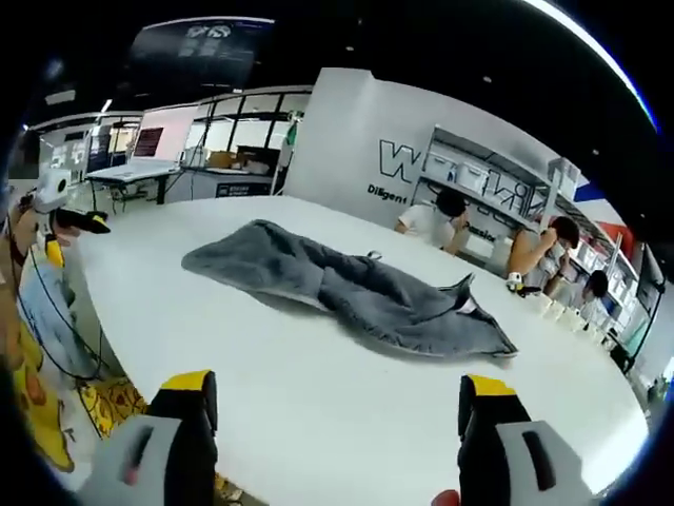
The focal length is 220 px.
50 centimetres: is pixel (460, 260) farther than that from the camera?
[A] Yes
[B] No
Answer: A
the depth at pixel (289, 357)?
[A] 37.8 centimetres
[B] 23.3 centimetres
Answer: B
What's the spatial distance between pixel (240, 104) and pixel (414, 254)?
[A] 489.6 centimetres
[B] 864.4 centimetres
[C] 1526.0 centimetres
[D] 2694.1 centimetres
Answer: A
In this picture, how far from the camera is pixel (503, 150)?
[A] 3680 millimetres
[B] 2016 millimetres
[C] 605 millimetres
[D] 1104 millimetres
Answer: B
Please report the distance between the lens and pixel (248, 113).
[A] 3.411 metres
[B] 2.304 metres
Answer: A
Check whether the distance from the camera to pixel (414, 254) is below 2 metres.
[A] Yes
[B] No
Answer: A
